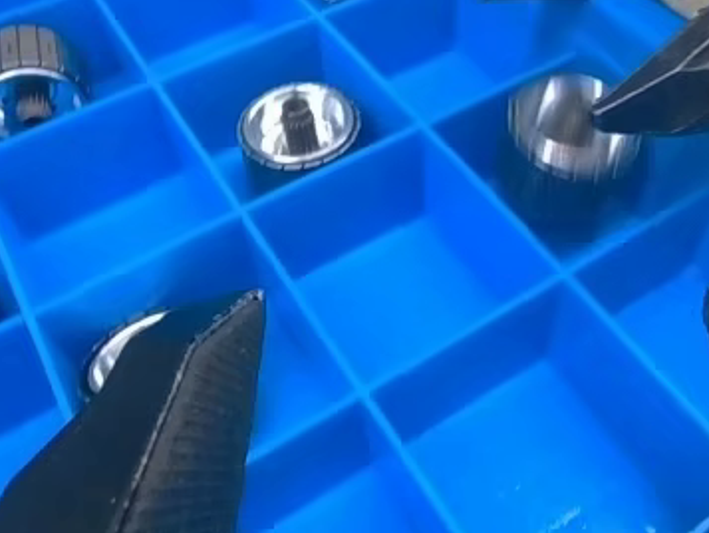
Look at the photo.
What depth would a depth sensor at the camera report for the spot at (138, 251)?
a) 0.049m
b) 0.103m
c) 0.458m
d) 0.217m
d) 0.217m
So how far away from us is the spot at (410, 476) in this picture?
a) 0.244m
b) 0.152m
b) 0.152m
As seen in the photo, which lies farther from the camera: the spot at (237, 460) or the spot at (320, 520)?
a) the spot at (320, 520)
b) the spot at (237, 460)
a) the spot at (320, 520)
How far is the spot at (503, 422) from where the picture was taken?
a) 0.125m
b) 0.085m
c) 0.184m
c) 0.184m
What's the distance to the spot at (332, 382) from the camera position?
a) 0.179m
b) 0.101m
a) 0.179m
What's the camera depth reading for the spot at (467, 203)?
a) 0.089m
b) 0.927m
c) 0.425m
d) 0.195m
d) 0.195m
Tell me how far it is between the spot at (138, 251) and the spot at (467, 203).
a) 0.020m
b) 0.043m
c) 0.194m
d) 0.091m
d) 0.091m
